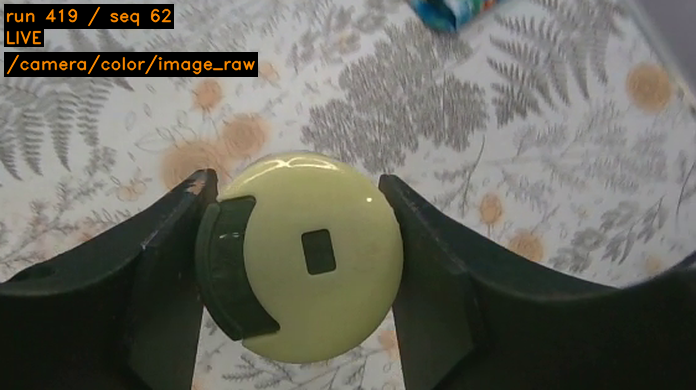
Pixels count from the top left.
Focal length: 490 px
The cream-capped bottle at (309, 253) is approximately two inches in width.
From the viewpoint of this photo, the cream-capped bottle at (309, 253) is four inches away.
